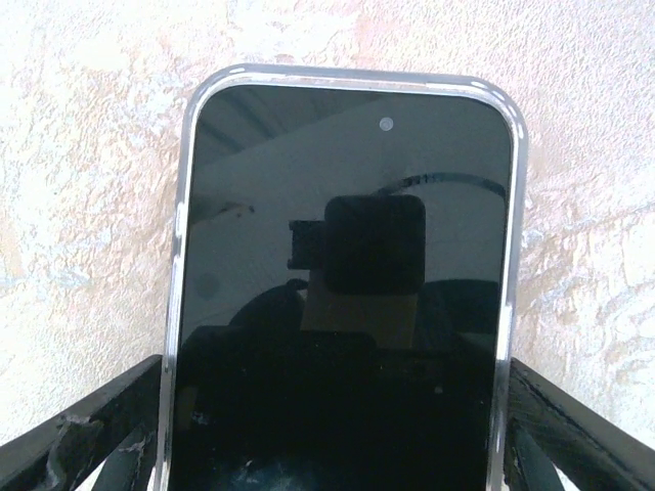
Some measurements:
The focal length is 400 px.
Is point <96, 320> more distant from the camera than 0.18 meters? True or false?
False.
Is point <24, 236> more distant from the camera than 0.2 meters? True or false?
False.
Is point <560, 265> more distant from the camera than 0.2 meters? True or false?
False.
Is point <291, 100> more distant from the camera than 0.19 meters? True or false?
False.
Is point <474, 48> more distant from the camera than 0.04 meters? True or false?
True.
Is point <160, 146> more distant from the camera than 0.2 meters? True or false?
False.
